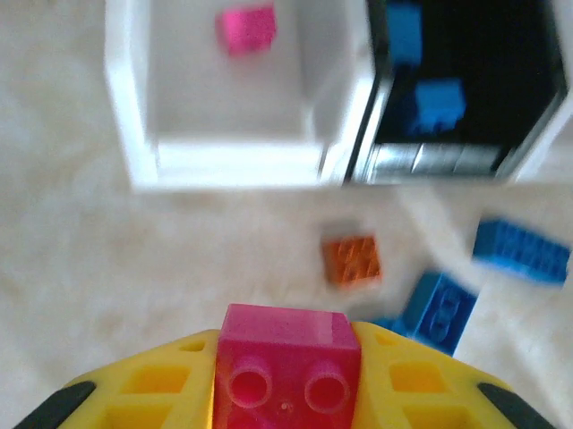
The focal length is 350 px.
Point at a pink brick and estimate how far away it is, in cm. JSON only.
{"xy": [287, 374], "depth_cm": 7.2}
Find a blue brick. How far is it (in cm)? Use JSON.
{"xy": [506, 245], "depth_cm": 24.5}
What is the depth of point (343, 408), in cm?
7.0
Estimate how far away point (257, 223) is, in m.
0.229
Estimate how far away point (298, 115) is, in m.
0.243
